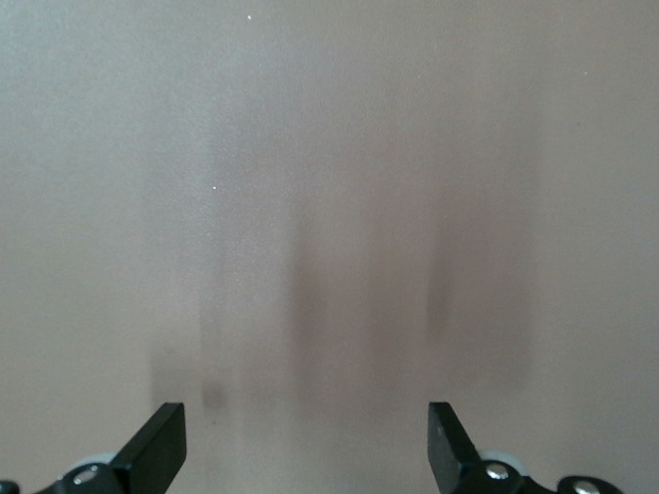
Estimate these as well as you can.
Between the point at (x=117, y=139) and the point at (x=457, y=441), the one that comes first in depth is the point at (x=457, y=441).
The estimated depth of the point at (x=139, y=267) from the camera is 16 centimetres.
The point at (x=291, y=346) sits 17 centimetres from the camera.
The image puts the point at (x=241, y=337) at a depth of 17 centimetres.
